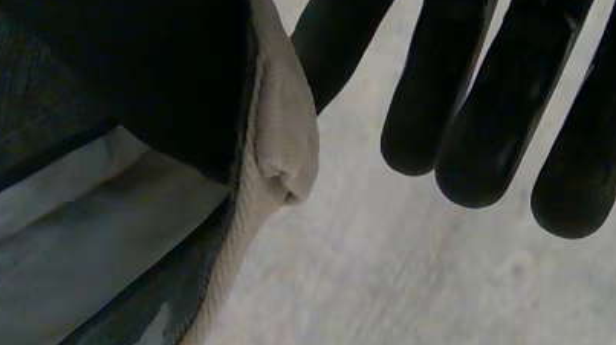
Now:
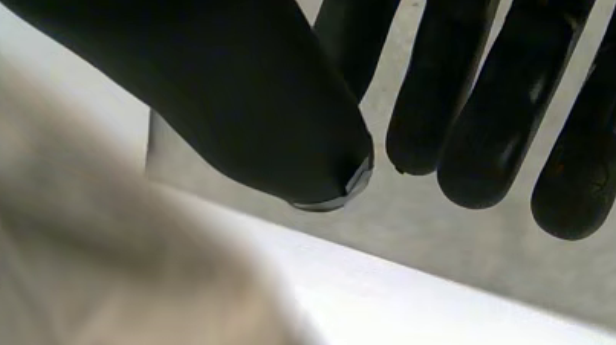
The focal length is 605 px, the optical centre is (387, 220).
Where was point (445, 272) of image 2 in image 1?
out of view
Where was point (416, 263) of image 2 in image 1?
out of view
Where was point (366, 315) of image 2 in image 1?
out of view
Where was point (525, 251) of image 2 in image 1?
out of view
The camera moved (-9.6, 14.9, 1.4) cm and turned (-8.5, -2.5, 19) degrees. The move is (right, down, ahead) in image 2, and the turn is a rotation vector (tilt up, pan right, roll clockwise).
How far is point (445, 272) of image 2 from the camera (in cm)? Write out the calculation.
Match in image 1: out of view, so can't triangulate
Estimated depth ≈ 75.0 cm
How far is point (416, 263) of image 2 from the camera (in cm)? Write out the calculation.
Match in image 1: out of view, so can't triangulate
Estimated depth ≈ 76.8 cm
